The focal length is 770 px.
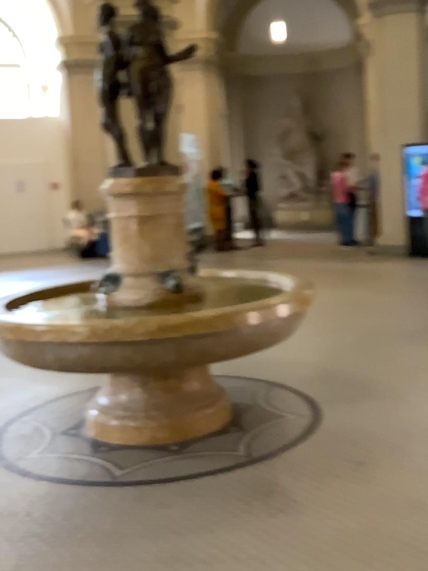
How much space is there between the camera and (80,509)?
3.57 meters

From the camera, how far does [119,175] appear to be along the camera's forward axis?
14.5 feet

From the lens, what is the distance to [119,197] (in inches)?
175

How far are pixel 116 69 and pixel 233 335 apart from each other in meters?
1.72

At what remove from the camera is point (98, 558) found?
10.2 feet

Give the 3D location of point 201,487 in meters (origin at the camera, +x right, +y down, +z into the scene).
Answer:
(-0.06, 0.95, 3.70)

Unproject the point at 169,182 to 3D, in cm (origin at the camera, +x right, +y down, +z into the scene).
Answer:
(-26, -60, 448)

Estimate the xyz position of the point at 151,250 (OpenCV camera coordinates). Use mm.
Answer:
(-363, -206, 4468)

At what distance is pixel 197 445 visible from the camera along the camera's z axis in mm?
4229

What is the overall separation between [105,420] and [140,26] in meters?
2.30

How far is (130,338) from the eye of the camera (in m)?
3.74

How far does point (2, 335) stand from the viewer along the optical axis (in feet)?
13.3

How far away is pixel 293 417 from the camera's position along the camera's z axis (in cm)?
454

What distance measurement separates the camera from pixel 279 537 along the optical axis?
3160mm
